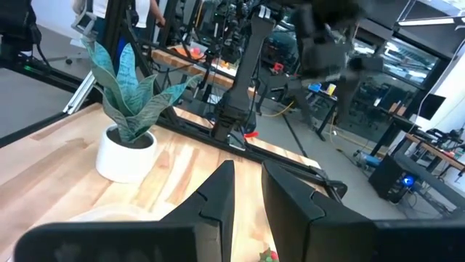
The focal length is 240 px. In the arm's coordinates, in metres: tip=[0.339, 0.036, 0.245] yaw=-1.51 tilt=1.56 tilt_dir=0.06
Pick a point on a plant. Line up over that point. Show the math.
Plant: pixel (133, 108)
Spot straight below the gripper: below the picture
Offset right in the picture ≈ -0.142 m
Offset up in the picture ≈ 0.285 m
Picture right, in the arm's axes = (cos(yaw), sin(yaw)) = (cos(-1.51), sin(-1.51)) = (0.061, -0.998)
Picture up, in the arm's axes = (-sin(yaw), cos(yaw)) = (0.998, 0.061)
Move = offset right × picture right + offset up × picture up = -0.142 × (0.061, -0.998) + 0.285 × (0.998, 0.061) = (0.276, 0.159) m
Target = tip + move = (0.339, 0.036) + (0.276, 0.159) = (0.615, 0.195) m
Distance to move = √(0.276² + 0.159²) = 0.319 m
Lined up before the move (within 0.02 m)? 0.319 ≥ 0.02, so no
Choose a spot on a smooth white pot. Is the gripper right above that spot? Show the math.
Smooth white pot: pixel (125, 164)
Spot straight below the gripper: below the picture
Offset right in the picture ≈ -0.127 m
Offset up in the picture ≈ 0.270 m
Picture right, in the arm's axes = (cos(yaw), sin(yaw)) = (cos(-1.51), sin(-1.51)) = (0.061, -0.998)
Picture up, in the arm's axes = (-sin(yaw), cos(yaw)) = (0.998, 0.061)
Move = offset right × picture right + offset up × picture up = -0.127 × (0.061, -0.998) + 0.270 × (0.998, 0.061) = (0.262, 0.143) m
Target = tip + move = (0.339, 0.036) + (0.262, 0.143) = (0.601, 0.179) m
Distance to move = √(0.262² + 0.143²) = 0.298 m
Lined up (within 0.02 m)? 0.298 ≥ 0.02, so no
